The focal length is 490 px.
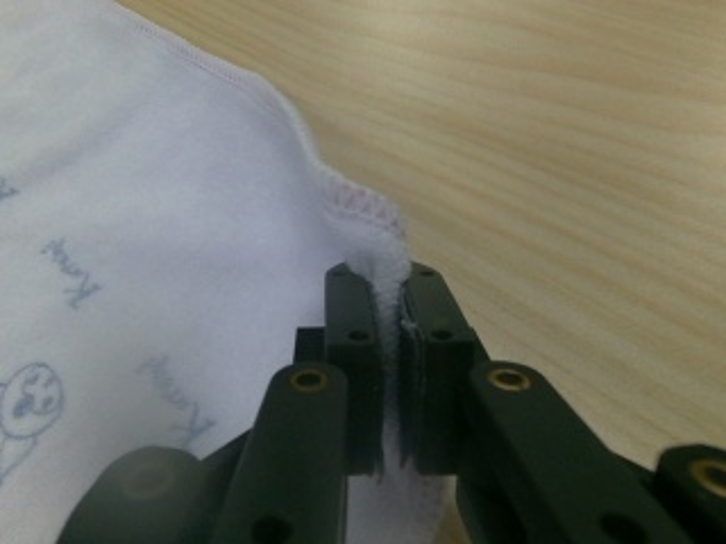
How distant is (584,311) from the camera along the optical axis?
12.0 cm

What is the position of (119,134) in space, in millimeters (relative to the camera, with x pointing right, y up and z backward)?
(-84, 47, -163)

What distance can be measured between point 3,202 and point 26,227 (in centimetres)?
1.9

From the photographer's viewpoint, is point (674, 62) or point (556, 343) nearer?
point (556, 343)

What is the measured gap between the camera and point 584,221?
132 millimetres

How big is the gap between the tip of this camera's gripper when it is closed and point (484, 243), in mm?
38

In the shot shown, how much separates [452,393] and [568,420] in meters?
0.02

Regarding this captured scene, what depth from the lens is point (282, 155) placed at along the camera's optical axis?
0.14m

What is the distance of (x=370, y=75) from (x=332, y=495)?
14.7 cm

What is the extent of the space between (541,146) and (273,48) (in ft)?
0.34

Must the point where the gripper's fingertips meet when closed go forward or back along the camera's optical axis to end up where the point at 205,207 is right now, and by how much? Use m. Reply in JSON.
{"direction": "forward", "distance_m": 0.024}

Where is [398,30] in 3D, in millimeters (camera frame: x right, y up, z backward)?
(12, 87, -178)

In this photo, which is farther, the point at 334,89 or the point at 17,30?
the point at 17,30

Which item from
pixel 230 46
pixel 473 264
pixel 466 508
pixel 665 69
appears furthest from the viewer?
pixel 230 46

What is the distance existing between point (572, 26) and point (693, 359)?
0.388 ft

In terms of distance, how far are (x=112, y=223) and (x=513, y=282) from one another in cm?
11.2

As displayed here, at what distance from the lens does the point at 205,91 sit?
6.66 inches

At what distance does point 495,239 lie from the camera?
0.13 meters

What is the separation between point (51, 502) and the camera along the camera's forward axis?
8.9 cm

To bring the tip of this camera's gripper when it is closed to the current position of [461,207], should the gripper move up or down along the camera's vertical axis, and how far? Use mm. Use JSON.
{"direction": "up", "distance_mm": 26}

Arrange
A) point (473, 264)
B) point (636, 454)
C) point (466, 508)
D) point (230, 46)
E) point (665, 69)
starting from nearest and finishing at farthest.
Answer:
point (466, 508), point (636, 454), point (473, 264), point (665, 69), point (230, 46)

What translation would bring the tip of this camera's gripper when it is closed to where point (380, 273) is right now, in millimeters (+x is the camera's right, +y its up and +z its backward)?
(1, 8, 12)

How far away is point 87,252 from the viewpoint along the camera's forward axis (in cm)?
13.0

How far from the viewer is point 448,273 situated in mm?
128

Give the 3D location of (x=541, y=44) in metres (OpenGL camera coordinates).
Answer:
(0.059, 0.076, -0.168)

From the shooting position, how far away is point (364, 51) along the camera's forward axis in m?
0.17

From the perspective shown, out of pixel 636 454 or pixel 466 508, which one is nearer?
pixel 466 508
